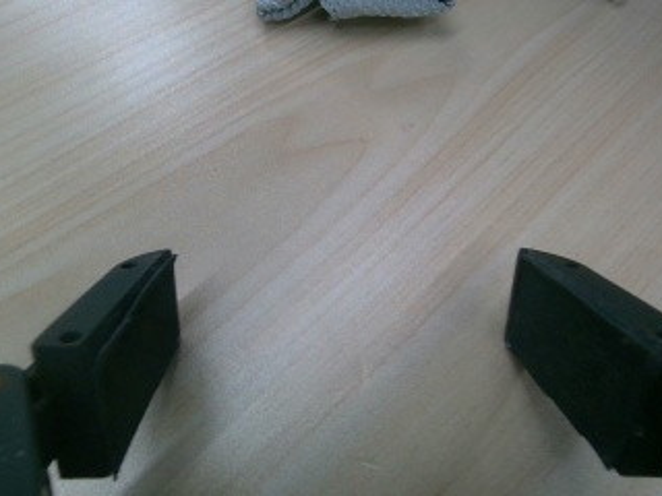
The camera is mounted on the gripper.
How much distance separates the camera from pixel [251, 133]?
~13.2 cm.
Pixel [54, 215] and pixel [116, 455]: which of them is farther from the lens?
Pixel [54, 215].
How far back from the lens is pixel [472, 253]?
~11.8 cm.
How much more distant from the viewpoint is pixel [319, 42] than pixel [348, 302]?
~4.2 cm.
Is the gap between the camera and pixel [350, 234] smaller than 20 cm? Return a boolean.
True
